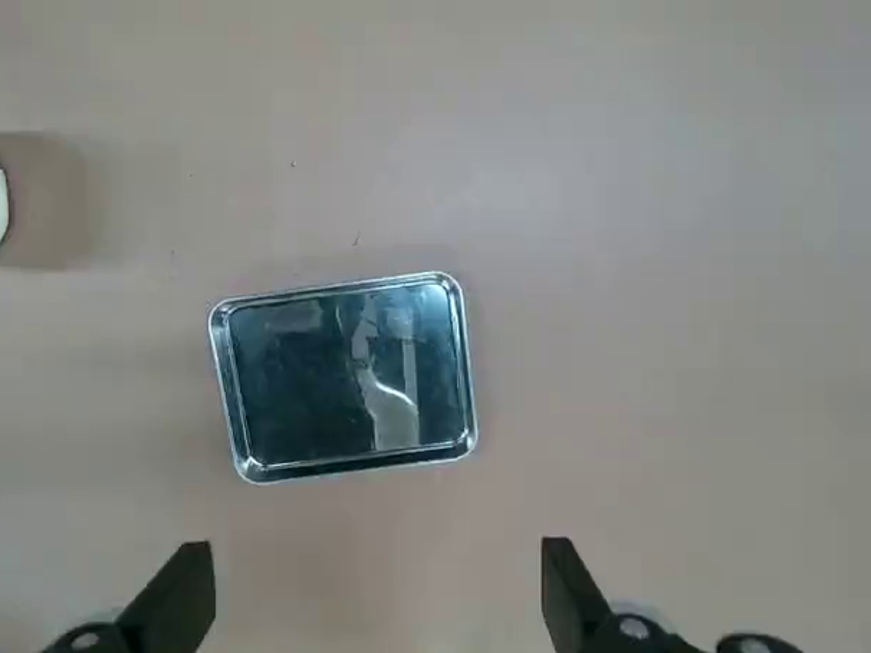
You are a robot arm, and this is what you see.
Where's the tray at pixel column 341, row 373 relative to the claw, left or right?
left
Can you tell how far the tray at pixel column 341, row 373 is from the camera? (Unit: inches) Digits only.
23.5
